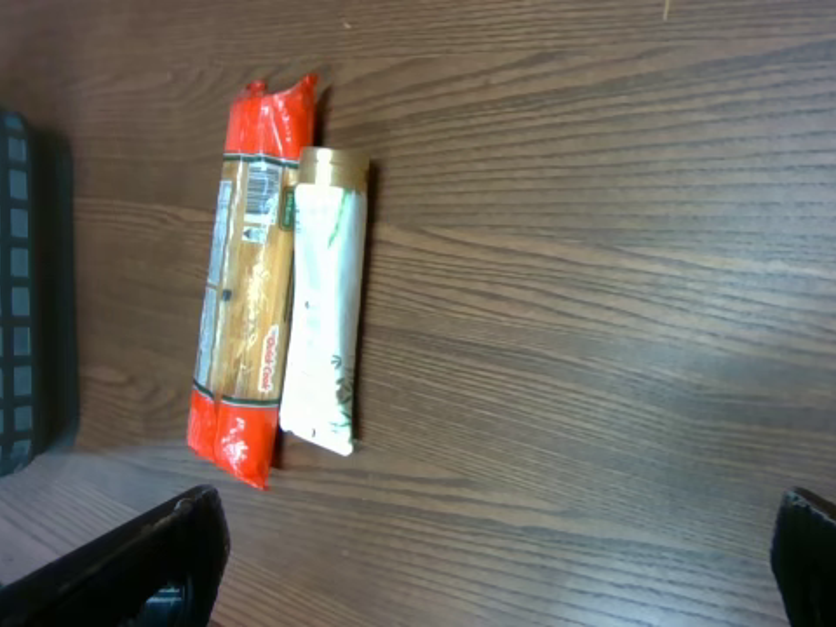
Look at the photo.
L/R of the tube at column 330, row 194 w.r.t. gripper: Left
TCP advance needed to reach the tube at column 330, row 194: 30.5 cm
